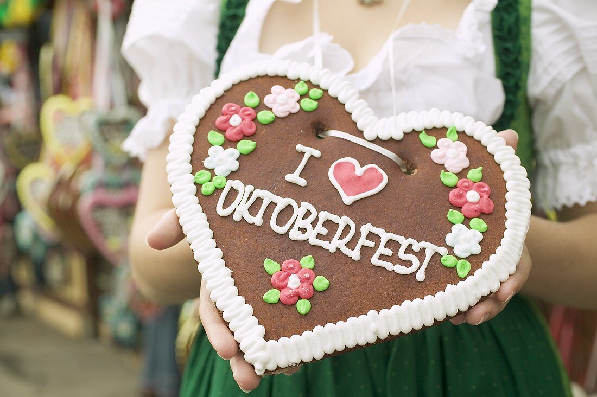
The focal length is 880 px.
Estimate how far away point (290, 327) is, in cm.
58.1
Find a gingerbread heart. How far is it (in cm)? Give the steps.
Location: (340, 212)
Endpoints: (170, 179), (522, 245)
Span in the image = sqrt((522 - 170)^2 + (245 - 179)^2) = 358 px
Actual span: about 24.7 cm
Distance from the camera = focal length * actual span / span in the image = 880 * 24.7 / 358 = 60.7 cm
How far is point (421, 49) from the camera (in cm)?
71.3
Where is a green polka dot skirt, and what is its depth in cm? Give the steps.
Location: (413, 365)
Endpoints: (183, 383), (556, 353)
Span in the image = sqrt((556 - 183)^2 + (383 - 353)^2) = 374 px
Actual span: about 30.0 cm
Distance from the camera = focal length * actual span / span in the image = 880 * 30.0 / 374 = 70.6 cm
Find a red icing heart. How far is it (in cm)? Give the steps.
Location: (356, 179)
Endpoints: (329, 175), (386, 183)
Span in the image = sqrt((386 - 329)^2 + (183 - 175)^2) = 58 px
Actual span: about 4.0 cm
Distance from the camera = focal length * actual span / span in the image = 880 * 4.0 / 58 = 60.7 cm
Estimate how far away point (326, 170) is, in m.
0.621
